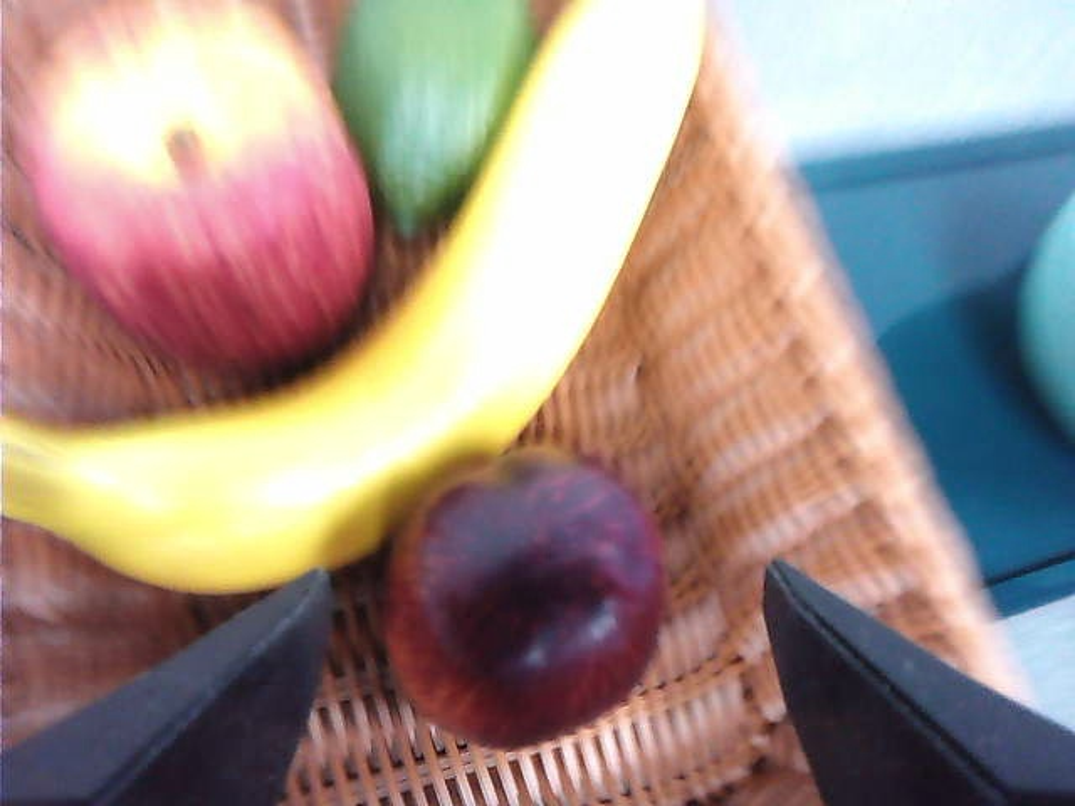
Question: teleop here, will the plum near <523, 595> fit between the pads at 9 centimetres open?
Answer: Yes.

Question: Which is nearer to the camera, would you say: the tray near <939, 336> or the banana near <454, 318>?
Answer: The banana.

Question: Compare the depth of the green fruit near <429, 91> and the plum near <523, 595>; which is closer to the camera?
Answer: The plum.

